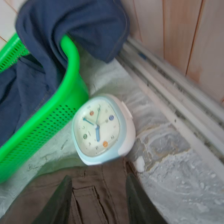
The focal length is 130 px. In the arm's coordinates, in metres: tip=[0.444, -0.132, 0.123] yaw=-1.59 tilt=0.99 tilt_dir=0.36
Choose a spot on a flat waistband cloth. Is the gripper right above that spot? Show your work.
Flat waistband cloth: pixel (97, 195)
Spot straight below the gripper: (132, 175)
Gap right in the image ≈ -0.042 m
Gap up in the image ≈ -0.022 m
Image right, in the arm's axes = (cos(yaw), sin(yaw)) = (cos(-1.59), sin(-1.59)) = (-0.019, -1.000)
Image up, in the arm's axes = (-sin(yaw), cos(yaw)) = (1.000, -0.019)
Move = gap right * image right + gap up * image up = -0.042 * (-0.019, -1.000) + (-0.022) * (1.000, -0.019) = (-0.021, 0.042) m
Goal = tip + move = (0.444, -0.132) + (-0.021, 0.042) = (0.423, -0.090) m
Distance to move = sqrt((-0.021)^2 + 0.042^2) = 0.047 m
Lined up (within 0.02 m)? 0.047 >= 0.02, so no
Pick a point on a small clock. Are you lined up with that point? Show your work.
Small clock: pixel (101, 130)
Spot straight below the gripper: (132, 175)
Gap right in the image ≈ -0.031 m
Gap up in the image ≈ 0.058 m
Image right, in the arm's axes = (cos(yaw), sin(yaw)) = (cos(-1.59), sin(-1.59)) = (-0.019, -1.000)
Image up, in the arm's axes = (-sin(yaw), cos(yaw)) = (1.000, -0.019)
Move = gap right * image right + gap up * image up = -0.031 * (-0.019, -1.000) + 0.058 * (1.000, -0.019) = (0.059, 0.030) m
Goal = tip + move = (0.444, -0.132) + (0.059, 0.030) = (0.503, -0.102) m
Distance to move = sqrt(0.059^2 + 0.030^2) = 0.066 m
Lined up (within 0.02 m)? 0.066 >= 0.02, so no
